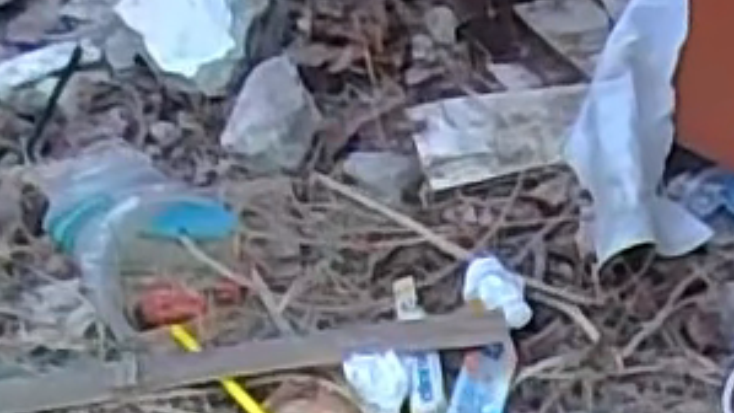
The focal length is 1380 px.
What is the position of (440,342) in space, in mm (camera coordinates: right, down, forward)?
(41, 75, 760)

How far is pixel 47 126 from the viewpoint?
1012 mm

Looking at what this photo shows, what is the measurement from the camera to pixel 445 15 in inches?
43.00

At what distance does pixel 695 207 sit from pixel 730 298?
8.3 cm

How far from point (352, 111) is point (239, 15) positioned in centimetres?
10.4

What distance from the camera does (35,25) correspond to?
1119mm

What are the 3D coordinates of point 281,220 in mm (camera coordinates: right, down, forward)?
(-54, 9, 894)

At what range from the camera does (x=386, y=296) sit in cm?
82.8

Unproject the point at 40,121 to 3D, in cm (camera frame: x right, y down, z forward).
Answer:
(-23.1, -5.9, 101.9)

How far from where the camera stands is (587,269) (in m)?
0.851

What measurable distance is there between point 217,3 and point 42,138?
157mm

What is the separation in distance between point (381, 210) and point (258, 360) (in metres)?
0.172

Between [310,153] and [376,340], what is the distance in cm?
22.9

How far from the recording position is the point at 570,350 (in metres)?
0.794

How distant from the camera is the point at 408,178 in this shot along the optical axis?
92.9cm

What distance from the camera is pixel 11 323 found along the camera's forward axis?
2.763ft

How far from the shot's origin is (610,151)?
82.7 cm

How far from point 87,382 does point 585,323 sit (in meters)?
0.286
